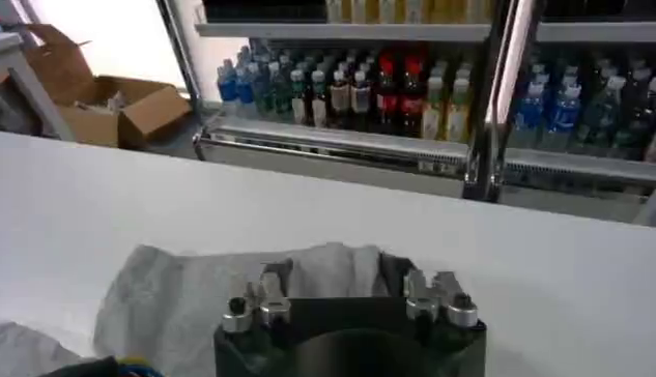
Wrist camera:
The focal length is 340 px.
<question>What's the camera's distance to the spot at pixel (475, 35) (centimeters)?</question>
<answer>around 83.8 centimeters</answer>
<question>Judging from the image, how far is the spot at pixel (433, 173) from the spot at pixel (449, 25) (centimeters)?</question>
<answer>around 40.0 centimeters</answer>
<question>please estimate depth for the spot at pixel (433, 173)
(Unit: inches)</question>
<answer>around 40.4 inches</answer>
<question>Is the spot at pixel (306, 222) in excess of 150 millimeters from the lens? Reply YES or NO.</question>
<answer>YES</answer>
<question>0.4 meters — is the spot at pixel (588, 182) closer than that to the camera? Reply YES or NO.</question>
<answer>NO</answer>
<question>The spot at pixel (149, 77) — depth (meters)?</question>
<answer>around 2.226 meters</answer>
